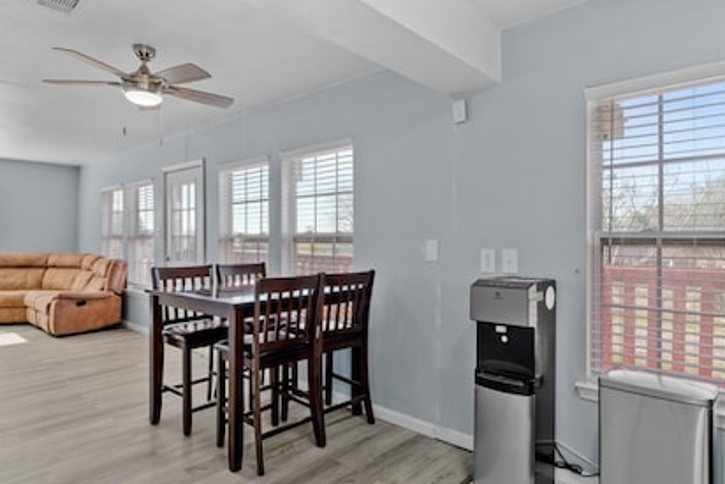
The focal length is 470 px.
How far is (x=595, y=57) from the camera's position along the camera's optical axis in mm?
2202

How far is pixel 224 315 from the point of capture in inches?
103

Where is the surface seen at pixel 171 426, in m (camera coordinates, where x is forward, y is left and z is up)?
(3.17, 1.23, -1.21)

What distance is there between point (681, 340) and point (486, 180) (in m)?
1.23

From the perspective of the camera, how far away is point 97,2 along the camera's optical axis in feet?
8.06

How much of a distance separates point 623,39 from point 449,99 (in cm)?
98

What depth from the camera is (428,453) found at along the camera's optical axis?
8.86ft

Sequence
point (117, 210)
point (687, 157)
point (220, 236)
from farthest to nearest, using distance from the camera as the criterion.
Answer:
point (117, 210) → point (220, 236) → point (687, 157)

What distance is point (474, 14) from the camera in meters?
2.36

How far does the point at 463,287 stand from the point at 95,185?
6.81 m

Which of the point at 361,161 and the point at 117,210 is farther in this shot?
the point at 117,210

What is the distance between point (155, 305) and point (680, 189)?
10.1 feet

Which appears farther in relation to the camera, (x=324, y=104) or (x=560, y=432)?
(x=324, y=104)

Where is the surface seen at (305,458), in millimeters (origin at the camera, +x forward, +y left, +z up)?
(2664, 308, -1214)

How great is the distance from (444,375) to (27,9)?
3047mm

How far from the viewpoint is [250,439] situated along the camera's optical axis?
9.62ft

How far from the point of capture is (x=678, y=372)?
1977 mm

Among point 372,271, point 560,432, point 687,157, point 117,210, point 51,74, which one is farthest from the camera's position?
point 117,210

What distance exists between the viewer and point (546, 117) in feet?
7.75

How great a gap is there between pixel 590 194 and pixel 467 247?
75 centimetres

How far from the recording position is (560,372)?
2.33 m

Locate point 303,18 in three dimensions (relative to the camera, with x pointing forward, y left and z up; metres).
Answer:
(1.85, 0.22, 0.87)
